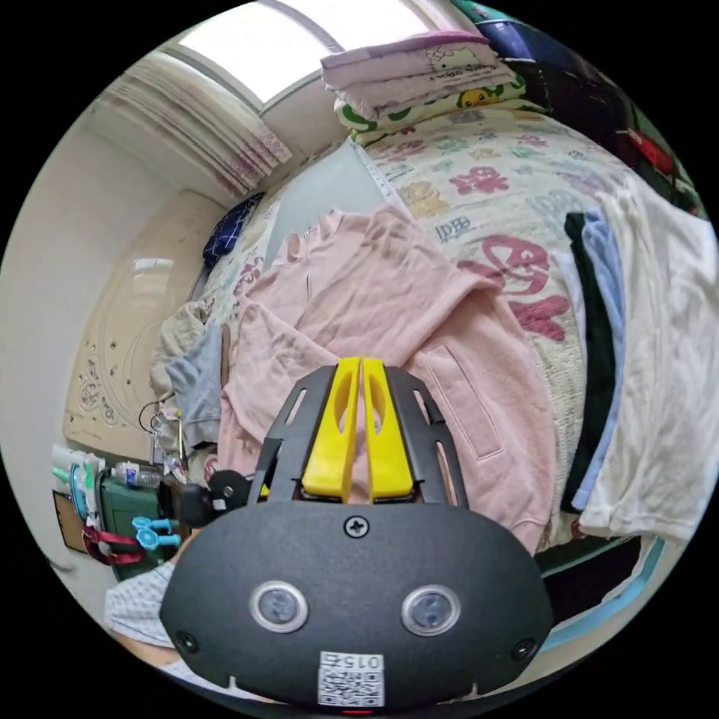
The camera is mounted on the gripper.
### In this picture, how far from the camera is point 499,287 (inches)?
12.0

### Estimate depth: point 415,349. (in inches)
13.0

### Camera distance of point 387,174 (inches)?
22.9

